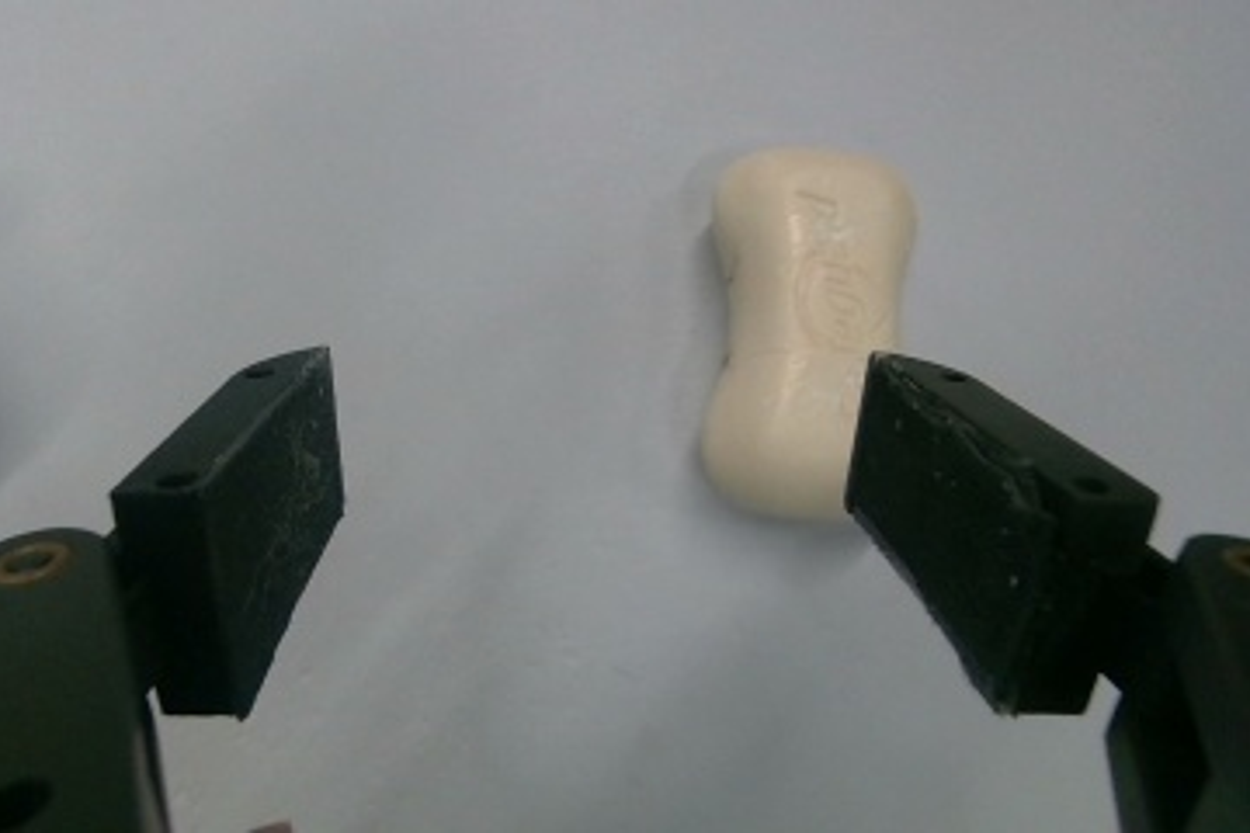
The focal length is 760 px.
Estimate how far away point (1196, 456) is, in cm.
19.9
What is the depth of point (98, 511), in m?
0.18
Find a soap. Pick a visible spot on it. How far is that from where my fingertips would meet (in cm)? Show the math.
Where the fingertips would meet: at (582, 384), depth ≈ 10.8 cm
Soap: at (810, 213), depth ≈ 17.6 cm
Ahead = object depth − fingertip depth = 17.6 − 10.8 = 6.8 cm
Right of the fingertips ≈ 5.7 cm
Down from the fingertips ≈ -4.3 cm
Distance = √(ahead² + right² + down²) = √(6.8² + 5.7² + (-4.3)²) = 9.9 cm
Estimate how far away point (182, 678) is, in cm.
7.6
